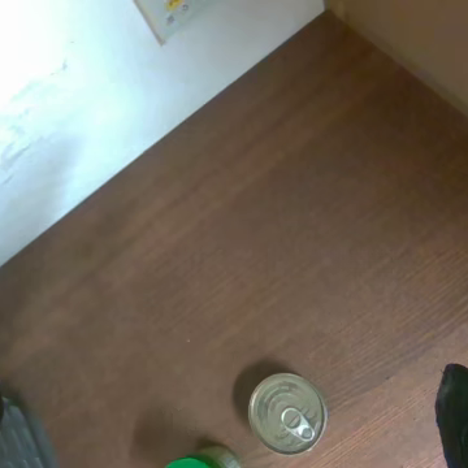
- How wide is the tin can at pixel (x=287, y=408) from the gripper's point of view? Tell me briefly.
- Probably around 7.5 centimeters.
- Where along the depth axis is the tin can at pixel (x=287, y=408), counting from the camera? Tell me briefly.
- 41.2 centimeters.
